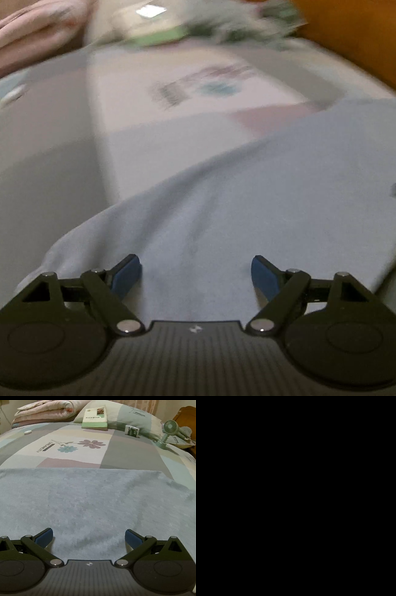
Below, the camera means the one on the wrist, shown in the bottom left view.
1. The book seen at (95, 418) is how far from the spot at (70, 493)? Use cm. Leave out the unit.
67.8
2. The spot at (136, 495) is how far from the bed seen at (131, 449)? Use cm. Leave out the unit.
28.5
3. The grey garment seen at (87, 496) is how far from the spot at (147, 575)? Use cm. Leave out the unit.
17.5
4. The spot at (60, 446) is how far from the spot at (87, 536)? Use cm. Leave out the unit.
36.3
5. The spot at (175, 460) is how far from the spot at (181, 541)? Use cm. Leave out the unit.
47.2
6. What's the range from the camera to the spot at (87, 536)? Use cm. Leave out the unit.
15.6
